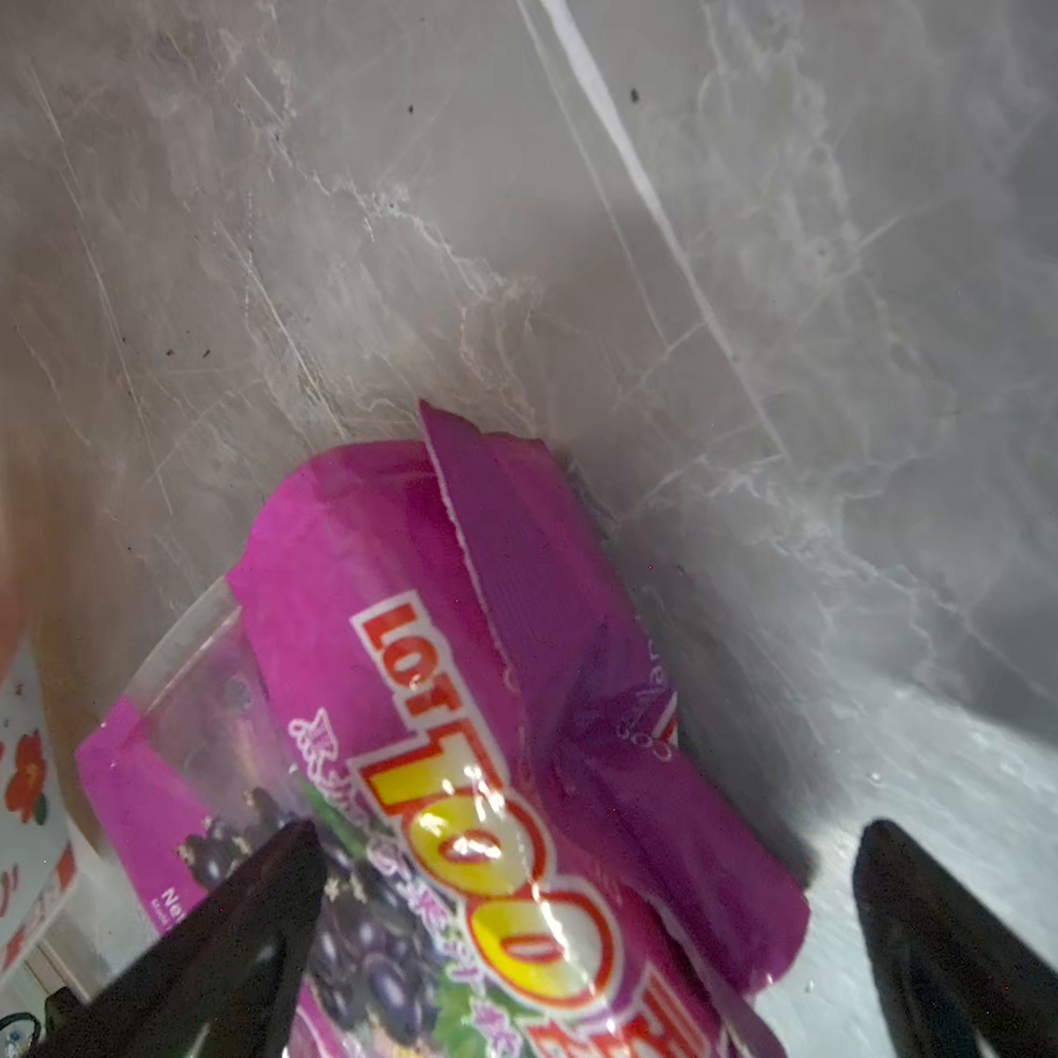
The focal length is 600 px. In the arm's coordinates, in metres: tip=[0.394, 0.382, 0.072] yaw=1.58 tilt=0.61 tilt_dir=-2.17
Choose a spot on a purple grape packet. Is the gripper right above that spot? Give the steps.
Purple grape packet: at (493, 733)
Spot straight below the gripper: (579, 852)
Error right in the image ≈ -0.008 m
Error up in the image ≈ 0.022 m
Image right, in the arm's axes = (cos(yaw), sin(yaw)) = (cos(1.58), sin(1.58)) = (-0.009, 1.000)
Image up, in the arm's axes = (-sin(yaw), cos(yaw)) = (-1.000, -0.009)
Move = error right * image right + error up * image up = -0.008 * (-0.009, 1.000) + 0.022 * (-1.000, -0.009) = (-0.022, -0.008) m
New position = tip + move = (0.394, 0.382) + (-0.022, -0.008) = (0.372, 0.374) m
Distance to move = sqrt((-0.022)^2 + (-0.008)^2) = 0.023 m
Lined up (within 0.02 m)? 0.023 >= 0.02, so no
